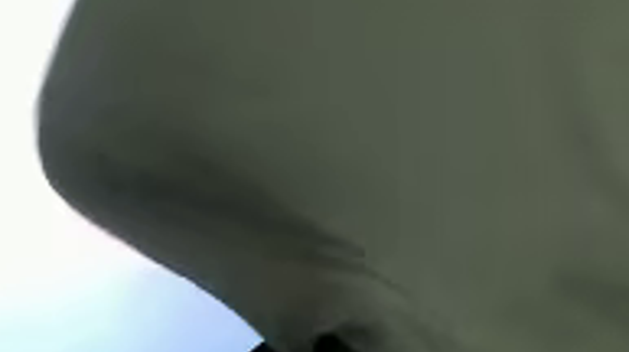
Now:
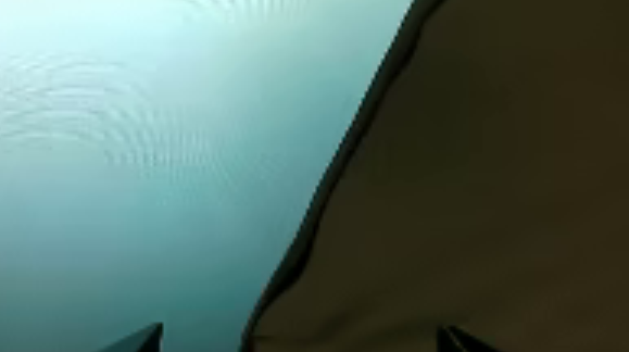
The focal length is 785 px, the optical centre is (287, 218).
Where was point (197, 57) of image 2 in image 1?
out of view
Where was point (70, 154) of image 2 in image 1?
out of view
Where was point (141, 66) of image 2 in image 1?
out of view
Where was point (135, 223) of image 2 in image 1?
out of view
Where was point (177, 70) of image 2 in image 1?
out of view
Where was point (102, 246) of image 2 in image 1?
out of view
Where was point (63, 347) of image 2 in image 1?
out of view
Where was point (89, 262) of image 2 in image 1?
out of view
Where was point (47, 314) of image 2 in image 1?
out of view
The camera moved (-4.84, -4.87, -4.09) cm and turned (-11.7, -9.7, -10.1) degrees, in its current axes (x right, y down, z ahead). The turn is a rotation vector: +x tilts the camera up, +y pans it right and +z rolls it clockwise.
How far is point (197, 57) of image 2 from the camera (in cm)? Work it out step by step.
In image 1: out of view, so can't triangulate
Depth by eye ~ 24.0 cm
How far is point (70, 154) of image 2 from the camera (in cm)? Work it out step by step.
In image 1: out of view, so can't triangulate
Depth by eye ~ 24.0 cm
